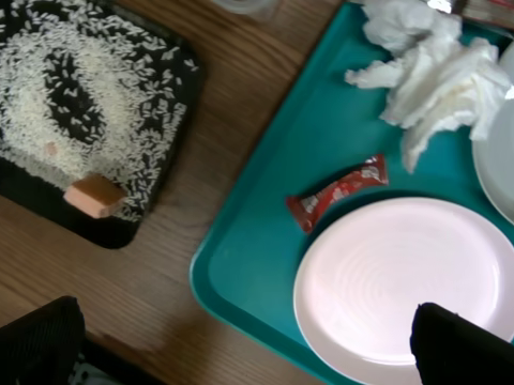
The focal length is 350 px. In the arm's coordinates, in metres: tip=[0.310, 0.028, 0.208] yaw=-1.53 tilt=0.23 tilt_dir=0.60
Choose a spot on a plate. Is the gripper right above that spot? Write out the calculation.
Plate: at (412, 251)
Going straight down, the gripper lands at: (278, 170)
Offset right in the image ≈ 0.118 m
Offset up in the image ≈ -0.068 m
Image right, in the arm's axes = (cos(yaw), sin(yaw)) = (cos(-1.53), sin(-1.53)) = (0.041, -0.999)
Image up, in the arm's axes = (-sin(yaw), cos(yaw)) = (0.999, 0.041)
Move = offset right × image right + offset up × image up = 0.118 × (0.041, -0.999) + (-0.068) × (0.999, 0.041) = (-0.063, -0.121) m
New position = tip + move = (0.310, 0.028) + (-0.063, -0.121) = (0.247, -0.093) m
Distance to move = √((-0.063)² + (-0.121)²) = 0.136 m
Lined up (within 0.02 m)? 0.136 ≥ 0.02, so no
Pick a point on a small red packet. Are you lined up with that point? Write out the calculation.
Small red packet: at (307, 208)
Going straight down, the gripper lands at: (278, 170)
Offset right in the image ≈ 0.026 m
Offset up in the image ≈ -0.028 m
Image right, in the arm's axes = (cos(yaw), sin(yaw)) = (cos(-1.53), sin(-1.53)) = (0.041, -0.999)
Image up, in the arm's axes = (-sin(yaw), cos(yaw)) = (0.999, 0.041)
Move = offset right × image right + offset up × image up = 0.026 × (0.041, -0.999) + (-0.028) × (0.999, 0.041) = (-0.027, -0.027) m
New position = tip + move = (0.310, 0.028) + (-0.027, -0.027) = (0.283, 0.001) m
Distance to move = √((-0.027)² + (-0.027)²) = 0.038 m
Lined up (within 0.02 m)? 0.038 ≥ 0.02, so no
